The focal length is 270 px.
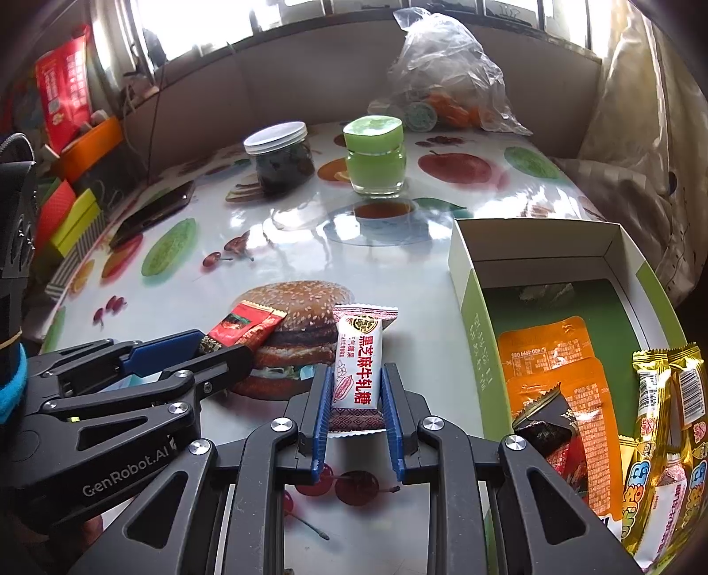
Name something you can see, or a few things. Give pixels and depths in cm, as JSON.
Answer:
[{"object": "white nougat packet", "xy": [357, 367], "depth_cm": 11.7}, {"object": "glossy printed tablecloth", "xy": [274, 247], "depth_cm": 20.9}, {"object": "dark wrapped candy", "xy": [541, 424], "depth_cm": 7.0}]

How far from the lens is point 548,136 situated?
38.5cm

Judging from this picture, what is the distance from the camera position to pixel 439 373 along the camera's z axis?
13.0 cm

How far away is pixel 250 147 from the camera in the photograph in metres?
0.233

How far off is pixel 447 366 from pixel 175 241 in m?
0.289

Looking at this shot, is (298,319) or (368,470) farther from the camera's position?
(298,319)

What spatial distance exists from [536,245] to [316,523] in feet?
0.662

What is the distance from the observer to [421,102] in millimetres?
304

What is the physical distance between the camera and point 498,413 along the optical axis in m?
0.088

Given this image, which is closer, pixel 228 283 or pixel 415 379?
pixel 415 379

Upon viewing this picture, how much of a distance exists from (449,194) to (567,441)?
21.4 cm

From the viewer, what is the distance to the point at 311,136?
373mm

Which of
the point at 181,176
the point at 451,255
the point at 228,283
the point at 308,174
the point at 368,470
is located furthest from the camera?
the point at 181,176

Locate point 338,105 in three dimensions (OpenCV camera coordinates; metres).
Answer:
(-0.027, -0.361, 0.408)

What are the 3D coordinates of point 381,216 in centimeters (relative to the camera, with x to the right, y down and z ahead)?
(2.3, -6.9, 21.3)

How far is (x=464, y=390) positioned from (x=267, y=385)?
10.3cm

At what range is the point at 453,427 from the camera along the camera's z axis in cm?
7.6

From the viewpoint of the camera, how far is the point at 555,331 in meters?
0.117
